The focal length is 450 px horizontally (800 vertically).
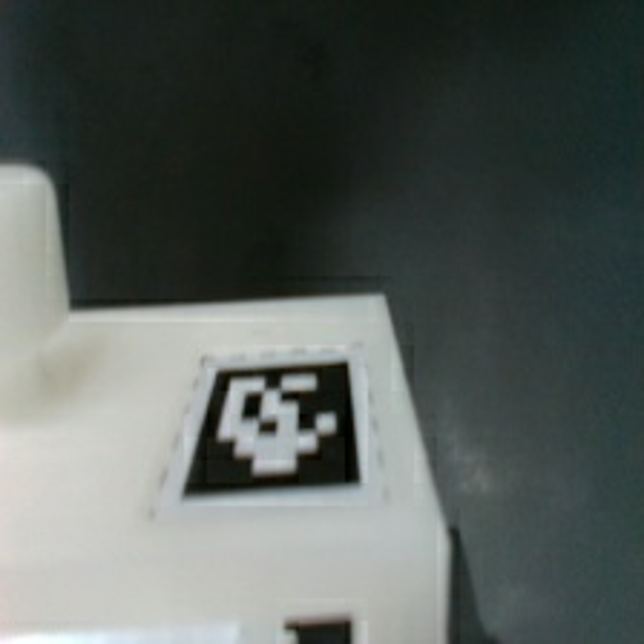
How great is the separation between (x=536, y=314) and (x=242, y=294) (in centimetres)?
8.5

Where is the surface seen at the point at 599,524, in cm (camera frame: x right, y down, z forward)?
(8.7, 3.7, 14.6)

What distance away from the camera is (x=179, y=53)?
117 millimetres

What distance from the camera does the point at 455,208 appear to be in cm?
12.6

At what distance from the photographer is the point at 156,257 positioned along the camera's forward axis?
12.7 centimetres

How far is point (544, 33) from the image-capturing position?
0.387 feet

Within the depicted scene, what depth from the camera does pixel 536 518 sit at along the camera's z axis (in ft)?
0.475

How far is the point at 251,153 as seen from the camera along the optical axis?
0.122 meters

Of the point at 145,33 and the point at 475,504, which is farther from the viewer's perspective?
the point at 475,504

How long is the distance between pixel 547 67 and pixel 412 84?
0.116 feet

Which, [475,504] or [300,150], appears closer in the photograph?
[300,150]

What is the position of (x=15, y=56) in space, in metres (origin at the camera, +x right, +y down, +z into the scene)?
(-0.080, -0.038, 0.117)

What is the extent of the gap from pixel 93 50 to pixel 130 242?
2.9 centimetres

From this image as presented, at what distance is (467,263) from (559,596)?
7.4 centimetres

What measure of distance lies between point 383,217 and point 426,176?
1.3 cm

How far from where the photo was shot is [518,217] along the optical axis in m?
0.127

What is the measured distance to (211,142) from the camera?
12.2cm

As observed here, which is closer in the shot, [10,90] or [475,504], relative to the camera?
[10,90]

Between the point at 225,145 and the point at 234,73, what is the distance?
11 mm

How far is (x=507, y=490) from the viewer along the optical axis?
0.468ft

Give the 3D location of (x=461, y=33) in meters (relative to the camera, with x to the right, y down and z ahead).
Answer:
(0.035, -0.041, 0.118)
